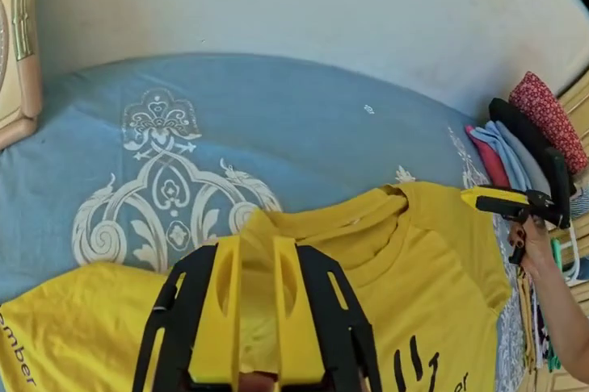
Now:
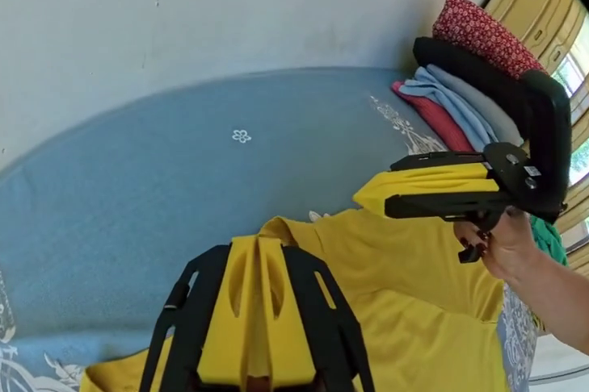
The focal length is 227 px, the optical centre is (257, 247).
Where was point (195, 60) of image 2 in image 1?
[349, 53]
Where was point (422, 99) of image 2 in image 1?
[485, 144]
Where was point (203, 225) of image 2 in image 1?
[346, 141]
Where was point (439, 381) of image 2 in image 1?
[455, 318]
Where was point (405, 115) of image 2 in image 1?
[468, 150]
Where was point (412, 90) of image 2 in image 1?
[479, 135]
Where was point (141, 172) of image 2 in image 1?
[313, 99]
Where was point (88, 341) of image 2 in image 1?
[264, 163]
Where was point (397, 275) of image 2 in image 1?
[441, 225]
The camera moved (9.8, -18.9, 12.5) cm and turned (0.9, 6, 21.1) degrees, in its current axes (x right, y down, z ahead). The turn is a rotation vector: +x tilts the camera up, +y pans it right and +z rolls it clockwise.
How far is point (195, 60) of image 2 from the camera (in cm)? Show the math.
Same point in image 1: (349, 53)
Lens distortion: too large to triangulate
Depth ≈ 28.7 cm
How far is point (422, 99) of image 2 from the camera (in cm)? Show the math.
Same point in image 1: (485, 144)
Lens distortion: too large to triangulate
Depth ≈ 44.5 cm
